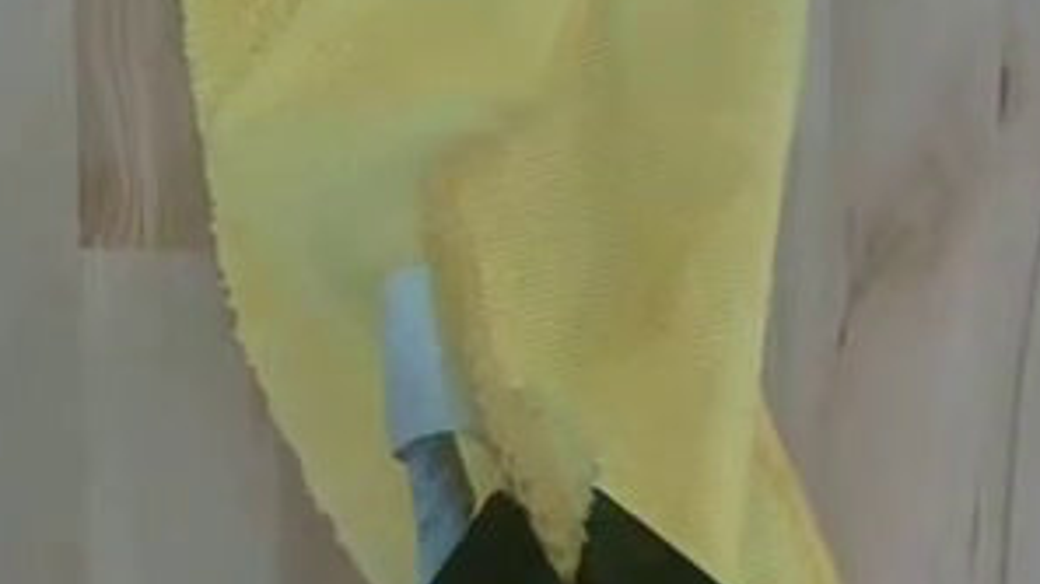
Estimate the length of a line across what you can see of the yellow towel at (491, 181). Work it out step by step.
Physical span ≈ 13.1 cm
Opposite edges: (211, 186), (782, 177)
Span in pixels = √((782 - 211)² + (186 - 177)²) = 571 px
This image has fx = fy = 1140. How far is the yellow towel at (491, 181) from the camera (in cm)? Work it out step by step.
Distance = focal length · physical span / span in pixels = 1140 · 13.1 / 571 = 26.2 cm
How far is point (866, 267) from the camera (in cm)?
27.7
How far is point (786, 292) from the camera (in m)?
0.276
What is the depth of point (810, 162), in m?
0.273
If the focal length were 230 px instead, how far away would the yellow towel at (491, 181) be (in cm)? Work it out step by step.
Distance = focal length · physical span / span in pixels = 230 · 13.1 / 571 = 5.3 cm
